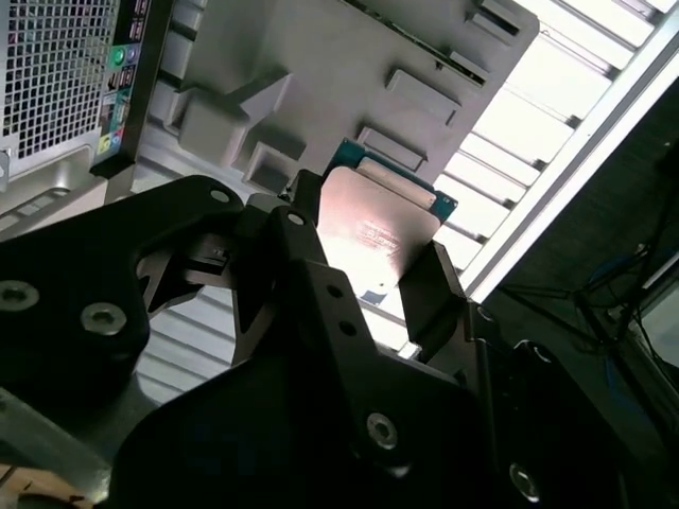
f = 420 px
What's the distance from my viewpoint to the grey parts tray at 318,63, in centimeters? 31.5 cm
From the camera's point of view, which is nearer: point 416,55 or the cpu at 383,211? The cpu at 383,211
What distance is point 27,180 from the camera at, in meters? 0.258 m
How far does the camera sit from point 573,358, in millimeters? 1480 mm
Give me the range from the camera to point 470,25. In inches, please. 11.5 in
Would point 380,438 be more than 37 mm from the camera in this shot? Yep
